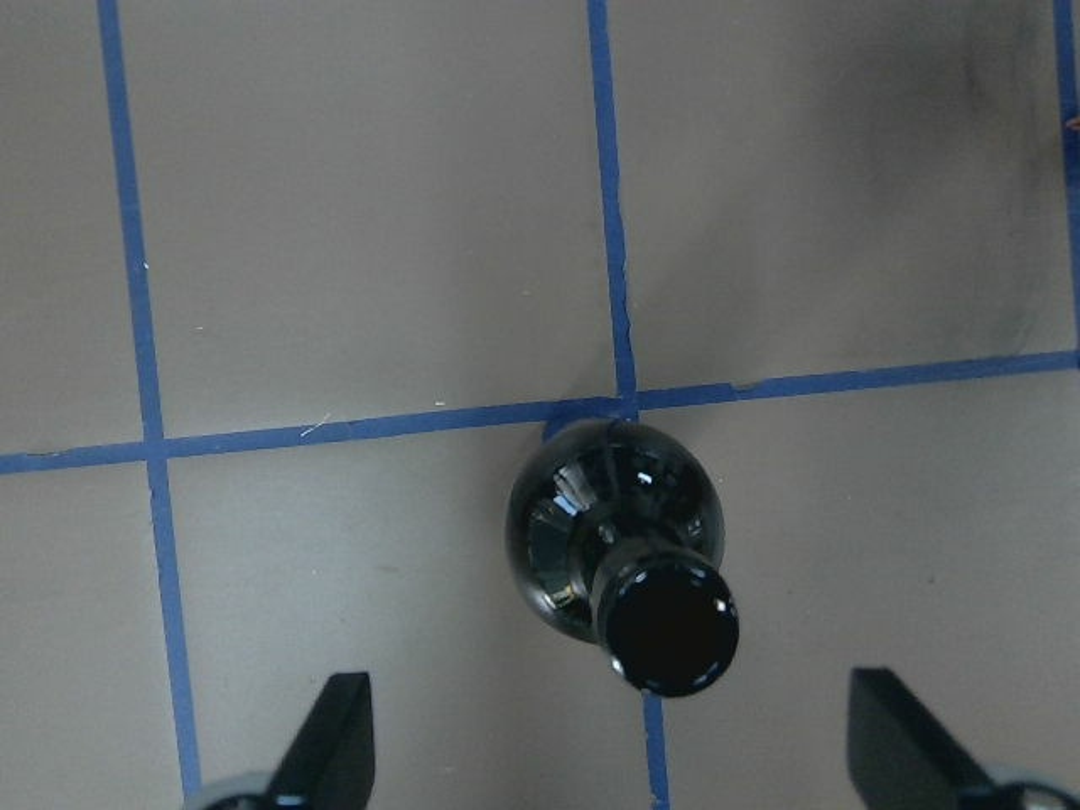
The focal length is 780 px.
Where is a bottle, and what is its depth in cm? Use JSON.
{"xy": [613, 515], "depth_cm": 22.0}
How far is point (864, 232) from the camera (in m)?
0.404
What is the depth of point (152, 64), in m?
0.389
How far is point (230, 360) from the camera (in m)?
0.396
